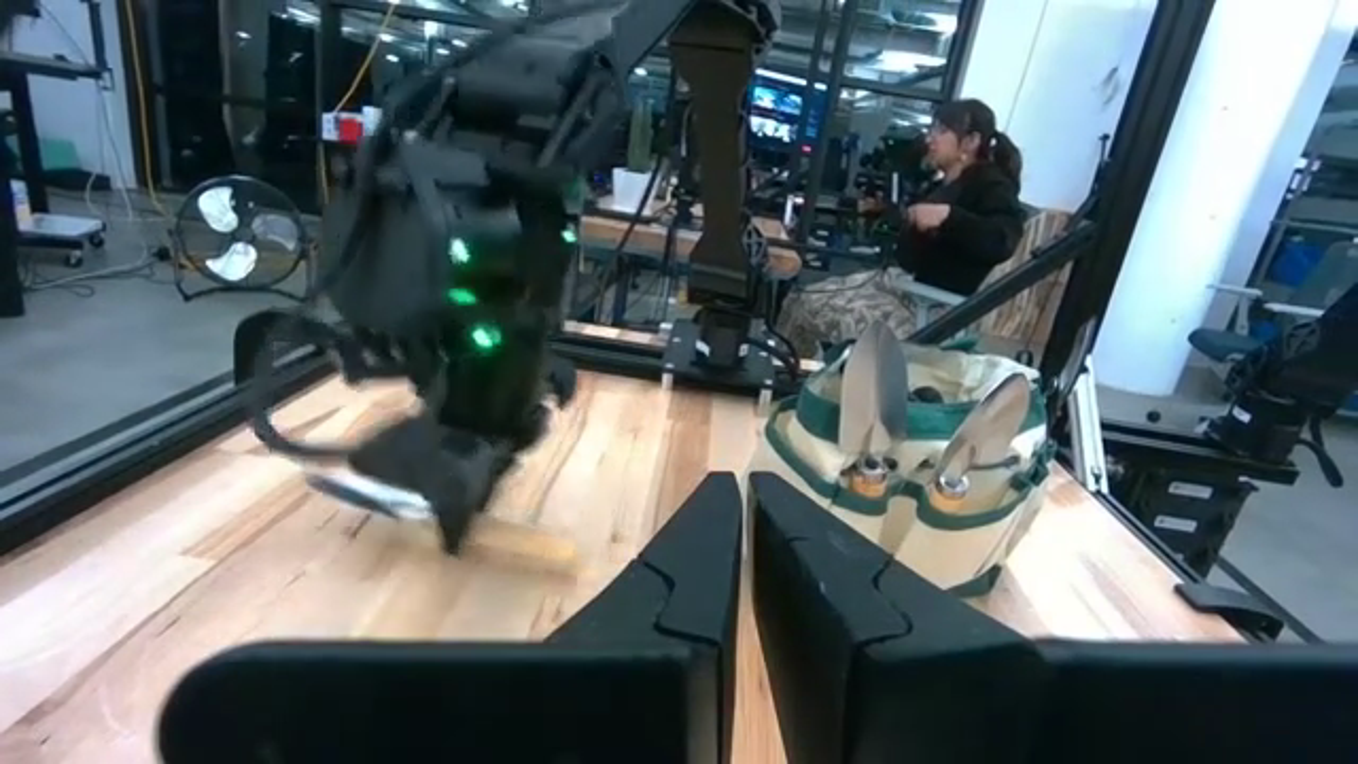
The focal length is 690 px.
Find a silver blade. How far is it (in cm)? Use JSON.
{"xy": [979, 446], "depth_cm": 36.1}
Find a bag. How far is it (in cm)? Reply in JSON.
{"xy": [949, 537], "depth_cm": 37.9}
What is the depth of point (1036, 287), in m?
0.775
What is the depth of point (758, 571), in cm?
9.3
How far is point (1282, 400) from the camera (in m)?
0.765
